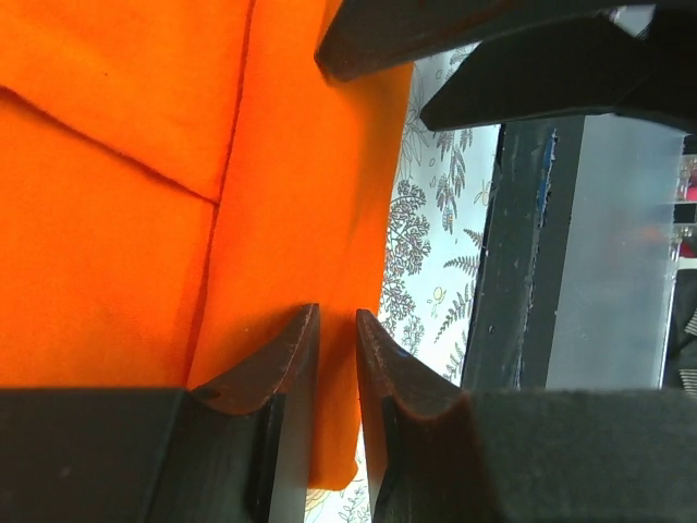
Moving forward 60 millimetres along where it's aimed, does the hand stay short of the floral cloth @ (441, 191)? Yes
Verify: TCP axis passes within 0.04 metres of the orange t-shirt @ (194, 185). No
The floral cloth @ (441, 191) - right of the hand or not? Yes
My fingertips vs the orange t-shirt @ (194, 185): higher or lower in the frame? Lower
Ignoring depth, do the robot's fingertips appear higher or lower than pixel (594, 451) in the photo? Higher
